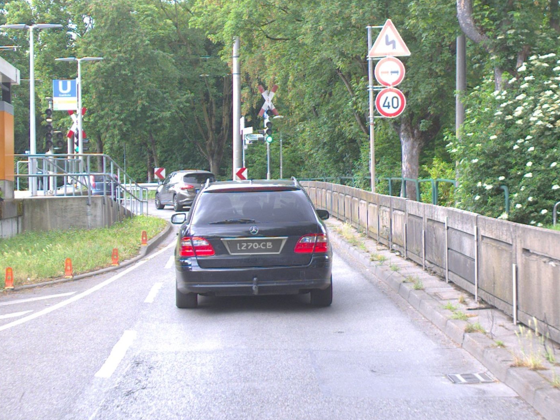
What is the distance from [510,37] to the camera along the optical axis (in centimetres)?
2770

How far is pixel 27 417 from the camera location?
8.80 metres

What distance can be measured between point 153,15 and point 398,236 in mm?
49731

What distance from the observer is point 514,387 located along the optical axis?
10.0 meters

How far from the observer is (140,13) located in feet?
221

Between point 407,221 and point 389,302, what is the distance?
20.5ft

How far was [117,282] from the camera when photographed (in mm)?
20064

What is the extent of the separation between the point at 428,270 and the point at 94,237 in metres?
9.53

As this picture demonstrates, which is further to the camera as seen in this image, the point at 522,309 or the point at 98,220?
the point at 98,220

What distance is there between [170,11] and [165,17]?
0.42m

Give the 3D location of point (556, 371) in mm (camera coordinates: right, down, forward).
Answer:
(1958, 1138, 9805)

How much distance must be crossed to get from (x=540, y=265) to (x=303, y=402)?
3152mm

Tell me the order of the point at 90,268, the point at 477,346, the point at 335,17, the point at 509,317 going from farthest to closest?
1. the point at 335,17
2. the point at 90,268
3. the point at 509,317
4. the point at 477,346

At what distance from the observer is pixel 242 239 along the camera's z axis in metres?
14.4

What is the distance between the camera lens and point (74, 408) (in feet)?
30.1

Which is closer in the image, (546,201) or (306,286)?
(306,286)

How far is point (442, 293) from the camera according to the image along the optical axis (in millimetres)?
15904

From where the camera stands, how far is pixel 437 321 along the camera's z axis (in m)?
14.2

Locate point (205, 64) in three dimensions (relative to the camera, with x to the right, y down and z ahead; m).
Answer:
(-4.20, -8.17, 77.80)

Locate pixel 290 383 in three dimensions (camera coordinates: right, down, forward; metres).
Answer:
(0.07, 1.28, 10.23)

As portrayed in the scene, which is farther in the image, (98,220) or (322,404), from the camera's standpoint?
(98,220)

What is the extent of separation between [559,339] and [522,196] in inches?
626

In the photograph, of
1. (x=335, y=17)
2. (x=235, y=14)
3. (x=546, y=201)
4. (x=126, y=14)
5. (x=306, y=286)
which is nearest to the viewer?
(x=306, y=286)
